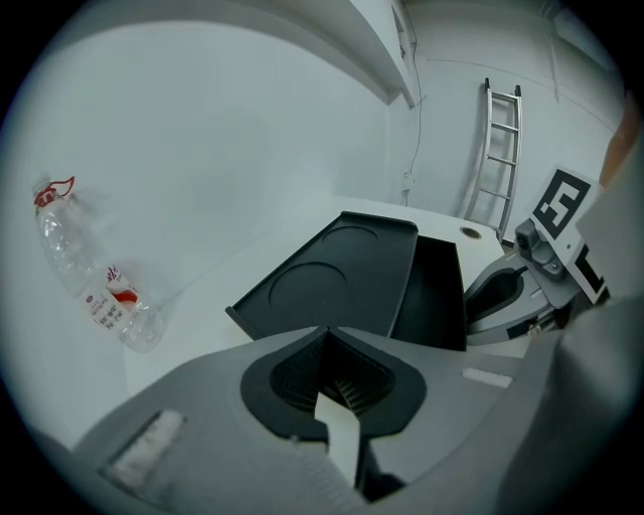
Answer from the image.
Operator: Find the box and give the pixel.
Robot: (337, 267)
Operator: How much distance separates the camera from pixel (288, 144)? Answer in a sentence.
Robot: Seen from the camera, pixel (288, 144) lies at a depth of 0.363 m.
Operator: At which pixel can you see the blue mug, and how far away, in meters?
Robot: I'd need a view that shows the blue mug, and this one doesn't.
